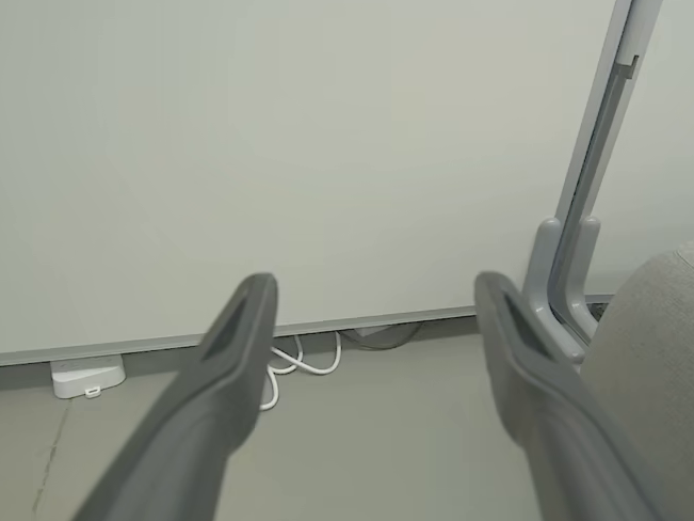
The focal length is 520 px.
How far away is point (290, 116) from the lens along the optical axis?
64.7cm

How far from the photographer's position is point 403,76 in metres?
0.65

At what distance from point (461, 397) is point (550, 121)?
0.44m

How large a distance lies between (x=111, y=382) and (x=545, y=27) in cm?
78.3

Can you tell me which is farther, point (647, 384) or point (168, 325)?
point (168, 325)

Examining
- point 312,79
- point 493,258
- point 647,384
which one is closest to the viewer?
point 647,384

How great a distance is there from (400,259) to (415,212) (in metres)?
0.08

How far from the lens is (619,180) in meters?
0.82

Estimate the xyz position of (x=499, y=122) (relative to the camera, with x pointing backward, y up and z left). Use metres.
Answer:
(-0.714, 0.196, -0.217)

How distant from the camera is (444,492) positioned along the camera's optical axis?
65.2 centimetres

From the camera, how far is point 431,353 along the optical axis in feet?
2.90

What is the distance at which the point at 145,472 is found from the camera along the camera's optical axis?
6.8 cm

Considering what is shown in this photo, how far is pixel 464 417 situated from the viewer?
0.76m

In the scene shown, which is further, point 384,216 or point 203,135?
point 384,216

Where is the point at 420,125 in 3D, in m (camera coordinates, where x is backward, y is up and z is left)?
(-0.692, 0.182, -0.101)

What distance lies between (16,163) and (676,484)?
2.582 feet

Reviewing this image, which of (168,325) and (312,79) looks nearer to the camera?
(312,79)

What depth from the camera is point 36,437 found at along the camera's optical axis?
0.70m

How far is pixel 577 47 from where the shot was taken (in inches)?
26.96

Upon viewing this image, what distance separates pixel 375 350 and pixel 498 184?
343 millimetres

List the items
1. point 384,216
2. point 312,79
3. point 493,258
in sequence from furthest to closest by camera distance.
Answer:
point 493,258, point 384,216, point 312,79

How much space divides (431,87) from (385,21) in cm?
10.2

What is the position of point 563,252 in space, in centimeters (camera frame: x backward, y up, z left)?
(-86.6, 1.4, -37.5)
